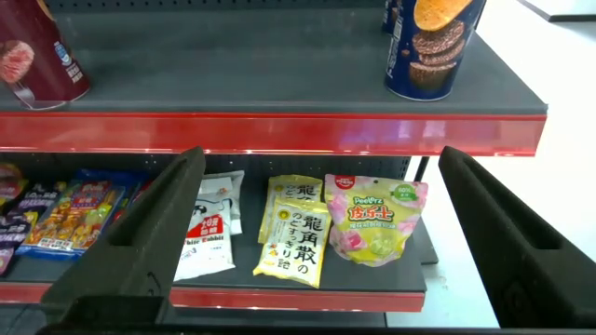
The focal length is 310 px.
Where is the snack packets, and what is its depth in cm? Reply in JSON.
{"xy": [298, 236], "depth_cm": 67.3}
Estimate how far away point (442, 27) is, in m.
0.252
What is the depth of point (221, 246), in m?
0.644
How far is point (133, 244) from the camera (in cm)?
7.9
